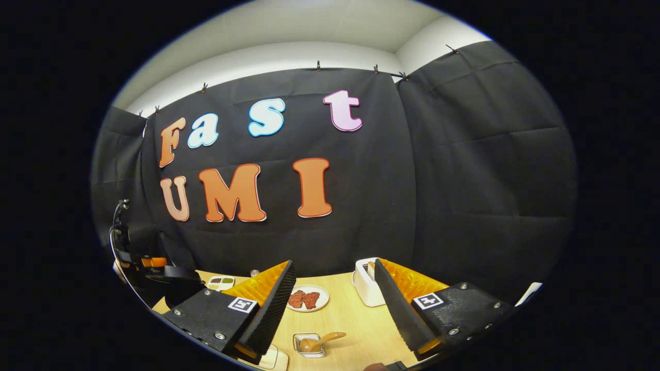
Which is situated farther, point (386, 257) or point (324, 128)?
point (386, 257)

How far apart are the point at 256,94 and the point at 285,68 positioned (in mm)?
271

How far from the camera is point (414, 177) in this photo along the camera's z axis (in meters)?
0.845

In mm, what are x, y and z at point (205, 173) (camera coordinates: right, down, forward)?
(-665, -91, 673)

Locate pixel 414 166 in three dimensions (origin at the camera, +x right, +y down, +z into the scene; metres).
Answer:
(0.464, -0.142, 0.849)

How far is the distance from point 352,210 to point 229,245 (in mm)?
705

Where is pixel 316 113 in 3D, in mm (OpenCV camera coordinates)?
(-80, -436, 757)

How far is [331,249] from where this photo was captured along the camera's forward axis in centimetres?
80.5

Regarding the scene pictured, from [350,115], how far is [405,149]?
36.2cm

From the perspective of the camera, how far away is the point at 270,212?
75.5cm

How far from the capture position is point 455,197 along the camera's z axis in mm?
612

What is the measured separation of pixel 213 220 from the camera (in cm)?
70.1

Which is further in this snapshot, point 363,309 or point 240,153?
point 240,153

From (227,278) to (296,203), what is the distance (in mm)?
651

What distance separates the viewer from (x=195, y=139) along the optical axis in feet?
2.144

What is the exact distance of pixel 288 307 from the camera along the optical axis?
0.466m

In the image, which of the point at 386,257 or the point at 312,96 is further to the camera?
the point at 386,257

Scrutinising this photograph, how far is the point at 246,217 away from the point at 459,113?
1.186 metres

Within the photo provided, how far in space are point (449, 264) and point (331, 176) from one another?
799 mm

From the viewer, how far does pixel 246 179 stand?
2.357 ft

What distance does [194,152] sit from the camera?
657 mm
